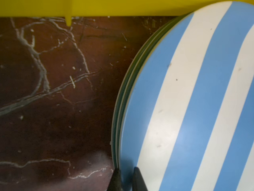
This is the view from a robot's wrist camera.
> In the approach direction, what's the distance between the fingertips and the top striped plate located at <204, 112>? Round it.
roughly 0.04 metres
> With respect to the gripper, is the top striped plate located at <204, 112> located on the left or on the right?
right
